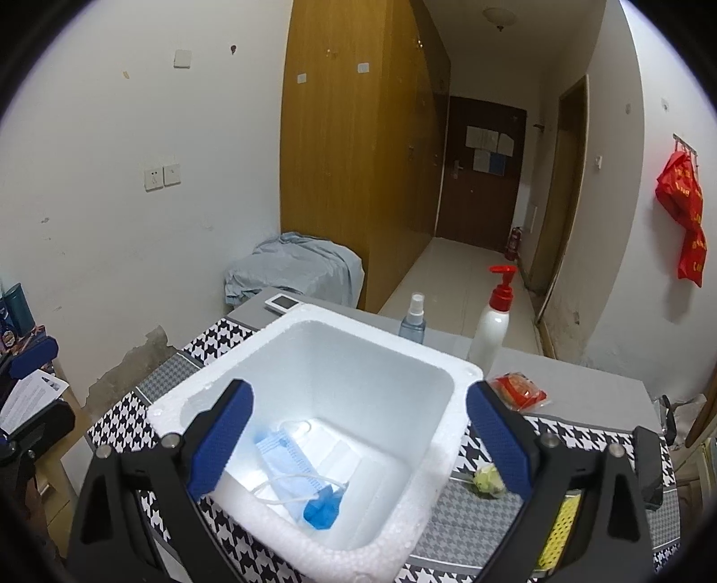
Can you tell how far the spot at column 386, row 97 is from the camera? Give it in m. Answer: 1.1 metres
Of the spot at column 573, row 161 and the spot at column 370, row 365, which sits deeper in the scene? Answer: the spot at column 573, row 161
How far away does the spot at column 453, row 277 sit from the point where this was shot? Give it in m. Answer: 2.6 metres
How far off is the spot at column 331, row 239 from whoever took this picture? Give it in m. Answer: 1.5 metres
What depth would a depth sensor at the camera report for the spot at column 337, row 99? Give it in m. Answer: 1.1 metres
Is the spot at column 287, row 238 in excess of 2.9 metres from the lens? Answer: no
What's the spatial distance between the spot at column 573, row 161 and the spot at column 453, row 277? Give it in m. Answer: 1.7 metres
